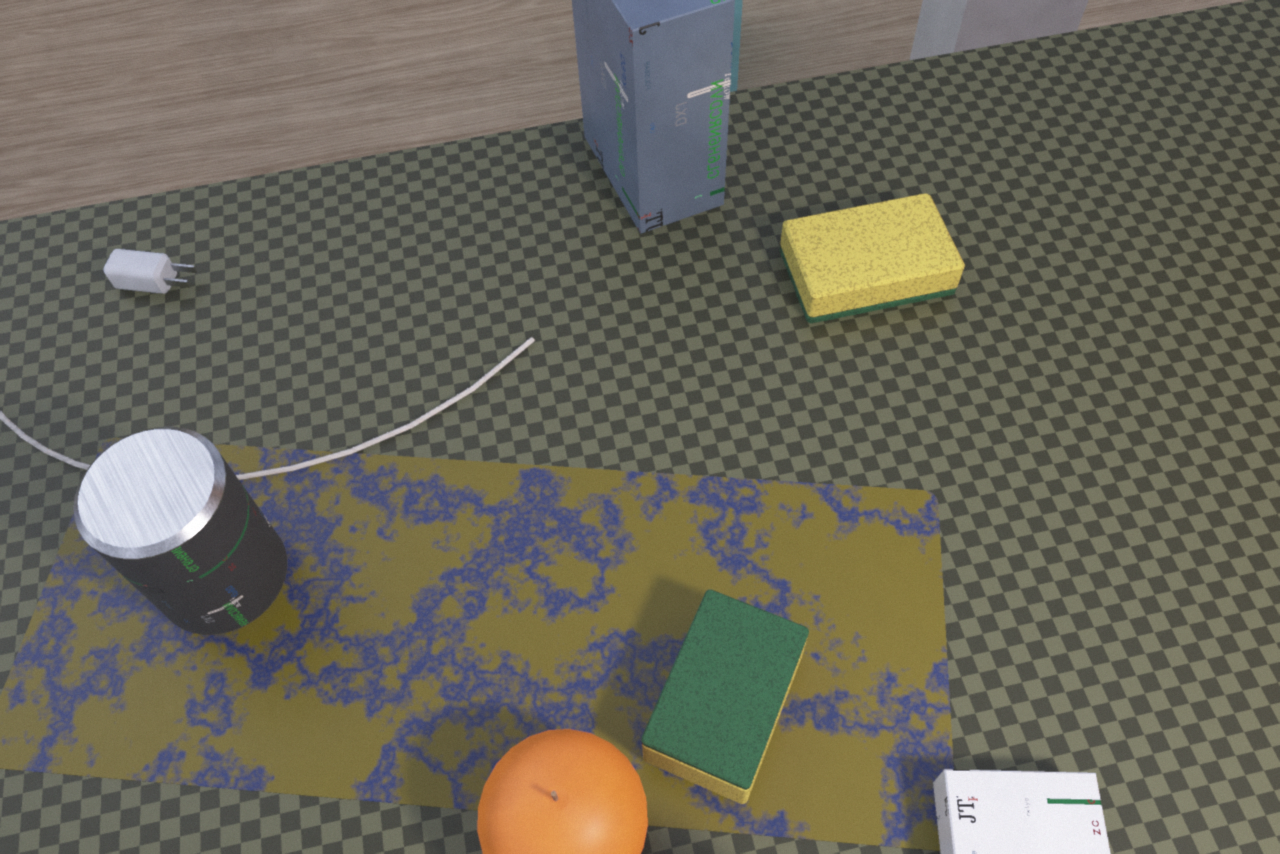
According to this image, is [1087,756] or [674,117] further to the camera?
[674,117]

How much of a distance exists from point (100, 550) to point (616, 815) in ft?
0.904

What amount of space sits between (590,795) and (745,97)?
54.3cm

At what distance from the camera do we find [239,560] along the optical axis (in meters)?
0.569

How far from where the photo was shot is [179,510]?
20.85 inches

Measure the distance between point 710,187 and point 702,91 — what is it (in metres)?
0.088

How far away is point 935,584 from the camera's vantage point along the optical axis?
616 millimetres

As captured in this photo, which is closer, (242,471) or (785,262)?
(242,471)

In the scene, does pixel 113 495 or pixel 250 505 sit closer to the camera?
pixel 113 495

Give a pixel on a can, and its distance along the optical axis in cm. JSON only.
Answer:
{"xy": [181, 530], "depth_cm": 52.4}

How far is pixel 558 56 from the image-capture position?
6.949 feet

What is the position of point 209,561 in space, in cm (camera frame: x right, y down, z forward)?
(-21.6, 6.8, 54.8)

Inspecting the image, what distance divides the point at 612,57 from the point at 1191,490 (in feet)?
1.418

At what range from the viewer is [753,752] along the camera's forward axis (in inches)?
21.00

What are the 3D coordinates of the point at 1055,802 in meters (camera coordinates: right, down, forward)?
(0.200, 0.181, 0.526)

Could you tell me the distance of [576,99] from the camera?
205.4 cm

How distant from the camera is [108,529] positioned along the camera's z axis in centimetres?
52.5

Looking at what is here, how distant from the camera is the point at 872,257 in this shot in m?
0.704
